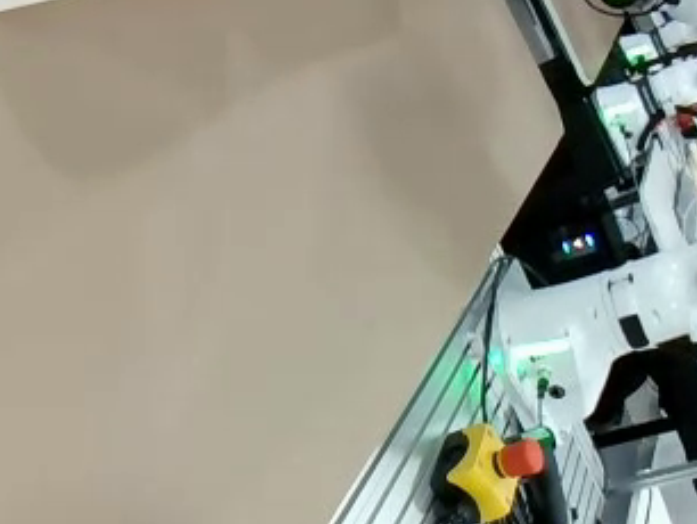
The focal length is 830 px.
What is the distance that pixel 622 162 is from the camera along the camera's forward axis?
1.948m

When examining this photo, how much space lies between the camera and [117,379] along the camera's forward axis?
13.96 inches

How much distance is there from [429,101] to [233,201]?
33.7 centimetres

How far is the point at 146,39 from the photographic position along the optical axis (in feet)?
1.467

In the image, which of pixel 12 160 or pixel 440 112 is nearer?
pixel 12 160

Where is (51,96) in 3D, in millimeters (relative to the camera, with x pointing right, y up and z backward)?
(-142, 81, -375)

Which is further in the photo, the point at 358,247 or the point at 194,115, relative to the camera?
the point at 358,247

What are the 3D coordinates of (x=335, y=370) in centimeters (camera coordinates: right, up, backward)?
(-0.8, -6.5, -49.6)

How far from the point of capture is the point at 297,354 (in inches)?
18.47

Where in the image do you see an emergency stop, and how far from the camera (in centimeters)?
(490, 468), 81.8 centimeters

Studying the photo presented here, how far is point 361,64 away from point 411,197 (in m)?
0.116

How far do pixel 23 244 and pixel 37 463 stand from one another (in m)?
0.094

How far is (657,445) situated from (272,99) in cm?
268.5

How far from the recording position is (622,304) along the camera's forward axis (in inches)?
39.01

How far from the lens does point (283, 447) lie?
432 millimetres

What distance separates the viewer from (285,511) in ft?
1.362

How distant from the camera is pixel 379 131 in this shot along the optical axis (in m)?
0.646
